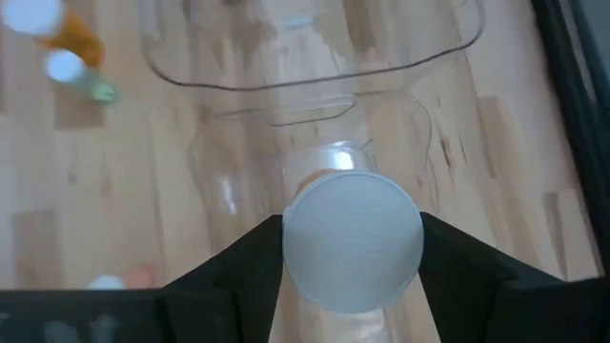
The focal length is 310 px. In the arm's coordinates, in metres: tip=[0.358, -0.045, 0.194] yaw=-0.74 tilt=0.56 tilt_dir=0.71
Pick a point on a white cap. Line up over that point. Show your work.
White cap: pixel (352, 237)
Where the gripper would land: (336, 225)
Gap right in the image ≈ 0.003 m
Gap up in the image ≈ -0.004 m
Image right, in the arm's axes = (cos(yaw), sin(yaw)) = (cos(-0.74), sin(-0.74)) = (0.738, -0.674)
Image up, in the arm's axes = (-sin(yaw), cos(yaw)) = (0.674, 0.738)
Move = gap right × image right + gap up × image up = 0.003 × (0.738, -0.674) + (-0.004) × (0.674, 0.738) = (0.000, -0.005) m
New position = tip + move = (0.358, -0.045) + (0.000, -0.005) = (0.358, -0.050) m
Distance to move = √(0.000² + (-0.005)²) = 0.005 m
Lined up to begin with (within 0.02 m)? 0.005 < 0.02, so yes
